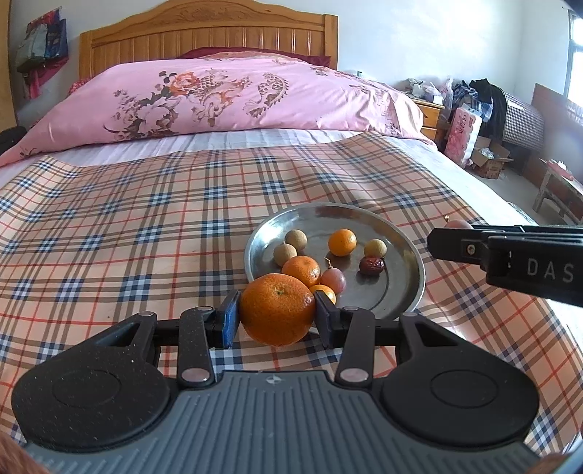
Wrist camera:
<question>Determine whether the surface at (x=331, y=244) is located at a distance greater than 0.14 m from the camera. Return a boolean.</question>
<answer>true</answer>
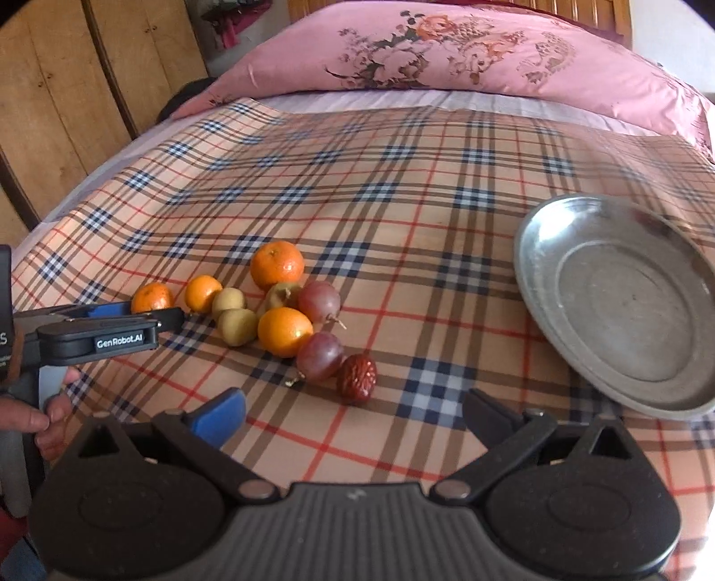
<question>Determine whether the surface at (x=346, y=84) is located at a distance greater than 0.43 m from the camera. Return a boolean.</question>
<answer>true</answer>
